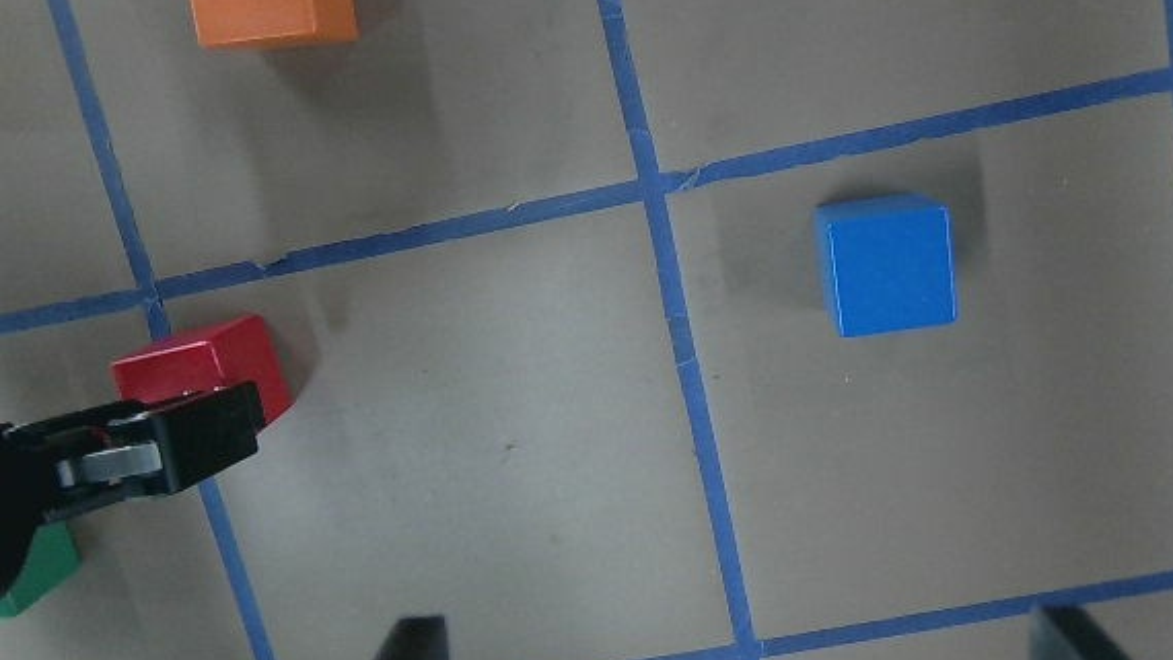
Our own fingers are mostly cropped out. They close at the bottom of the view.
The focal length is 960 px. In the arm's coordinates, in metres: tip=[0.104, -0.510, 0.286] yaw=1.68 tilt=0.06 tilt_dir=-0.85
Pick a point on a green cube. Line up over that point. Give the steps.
Green cube: at (52, 560)
Spot straight below the gripper: (717, 323)
Gap right in the image ≈ -0.328 m
Gap up in the image ≈ -0.111 m
Image right, in the arm's axes = (cos(yaw), sin(yaw)) = (cos(1.68), sin(1.68)) = (-0.109, 0.994)
Image up, in the arm's axes = (-sin(yaw), cos(yaw)) = (-0.994, -0.109)
Move = gap right × image right + gap up × image up = -0.328 × (-0.109, 0.994) + (-0.111) × (-0.994, -0.109) = (0.146, -0.314) m
Target = tip + move = (0.104, -0.510) + (0.146, -0.314) = (0.250, -0.824) m
Distance to move = √(0.146² + (-0.314)²) = 0.346 m
Lined up before the move (within 0.02 m)? 0.346 ≥ 0.02, so no
